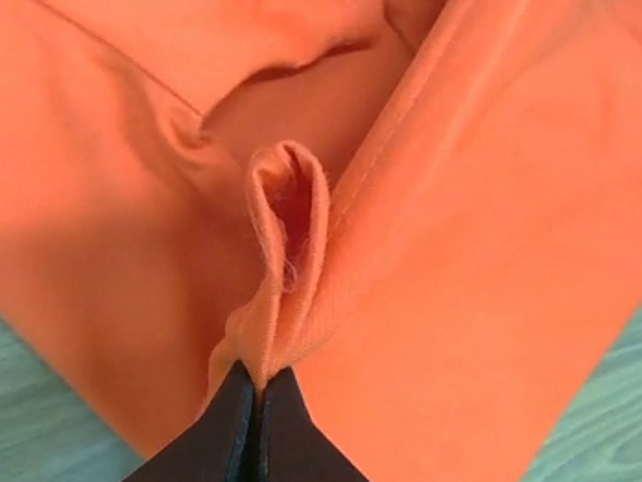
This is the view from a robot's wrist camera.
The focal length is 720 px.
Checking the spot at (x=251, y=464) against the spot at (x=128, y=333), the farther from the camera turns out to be the spot at (x=128, y=333).
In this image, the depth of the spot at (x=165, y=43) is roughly 194 millimetres.
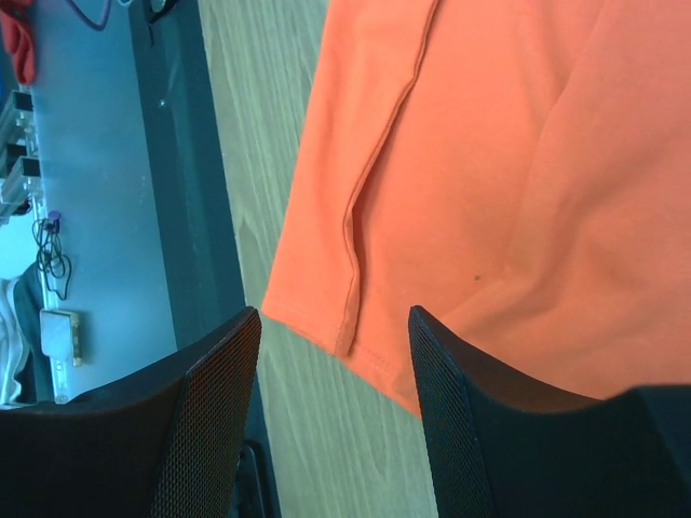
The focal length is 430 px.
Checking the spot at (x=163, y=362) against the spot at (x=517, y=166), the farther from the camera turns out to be the spot at (x=517, y=166).
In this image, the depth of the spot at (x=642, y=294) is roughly 169 millimetres.
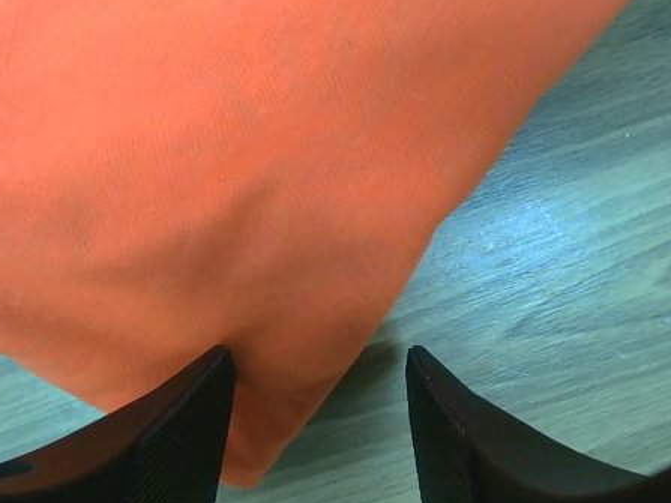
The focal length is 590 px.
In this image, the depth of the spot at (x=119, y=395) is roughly 149 millimetres.
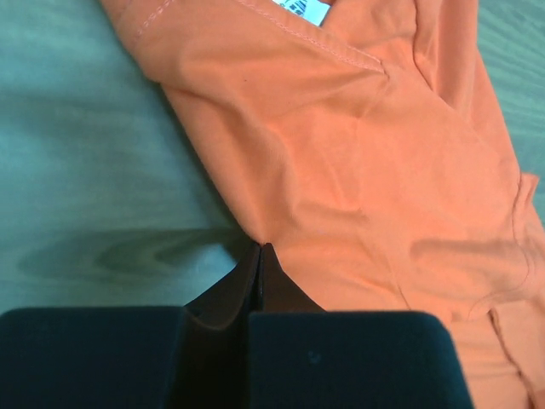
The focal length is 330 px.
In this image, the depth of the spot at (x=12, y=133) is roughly 114 millimetres.
